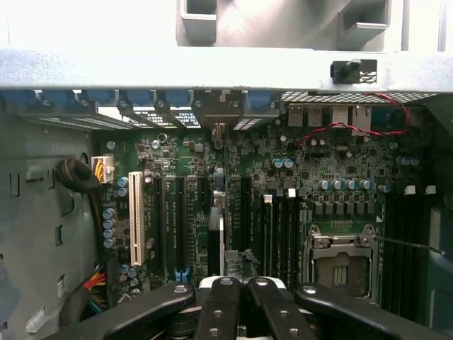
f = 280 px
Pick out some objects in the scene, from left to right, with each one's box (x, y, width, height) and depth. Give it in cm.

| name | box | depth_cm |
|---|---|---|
| blue plastic latch | [1, 90, 36, 16] | 14.3 |
| blue plastic latch | [42, 90, 35, 16] | 14.1 |
| blue plastic latch | [82, 90, 33, 15] | 14.1 |
| blue silver capacitor | [103, 219, 12, 11] | 25.8 |
| blue silver capacitor | [103, 208, 12, 12] | 25.8 |
| blue silver capacitor | [103, 238, 12, 11] | 25.8 |
| blue silver capacitor | [103, 228, 12, 11] | 25.8 |
| blue silver capacitor | [117, 177, 12, 11] | 25.6 |
| blue silver capacitor | [117, 188, 11, 10] | 25.6 |
| blue silver capacitor | [119, 264, 11, 11] | 26.1 |
| blue plastic latch | [120, 90, 34, 16] | 14.2 |
| blue silver capacitor | [127, 267, 10, 11] | 26.2 |
| white expansion slot | [128, 171, 18, 95] | 25.0 |
| black memory slot | [154, 178, 13, 95] | 25.9 |
| blue plastic latch | [166, 90, 24, 17] | 14.3 |
| black memory slot | [176, 177, 12, 93] | 26.6 |
| black memory slot | [197, 177, 14, 37] | 26.2 |
| black memory slot | [240, 177, 12, 74] | 26.4 |
| blue plastic latch | [248, 91, 25, 18] | 14.4 |
| blue silver capacitor | [283, 159, 11, 10] | 25.9 |

